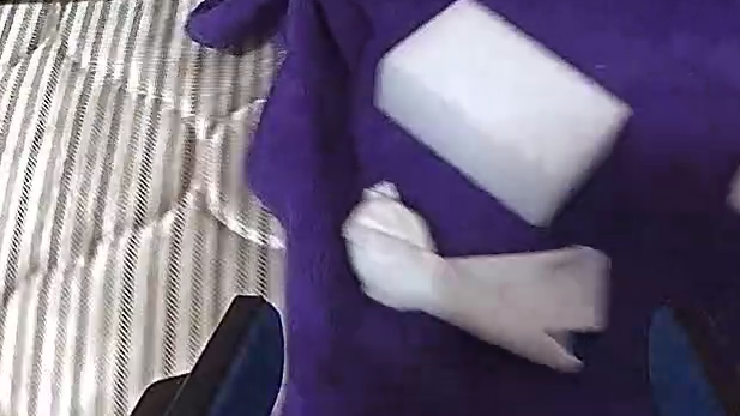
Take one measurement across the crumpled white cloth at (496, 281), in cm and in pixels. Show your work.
Real size ≈ 9.3 cm
Edges: (344, 225), (604, 321)
Apparent size = √((604 − 344)² + (321 − 225)²) = 277 px
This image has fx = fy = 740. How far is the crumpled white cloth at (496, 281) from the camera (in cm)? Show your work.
Distance = focal length × real size ÷ apparent size = 740 × 9.3 ÷ 277 = 24.8 cm
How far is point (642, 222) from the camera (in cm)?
28.0
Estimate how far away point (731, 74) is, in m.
0.339
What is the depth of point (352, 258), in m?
0.230
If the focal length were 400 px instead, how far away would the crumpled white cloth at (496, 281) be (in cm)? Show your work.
Distance = focal length × real size ÷ apparent size = 400 × 9.3 ÷ 277 = 13.4 cm
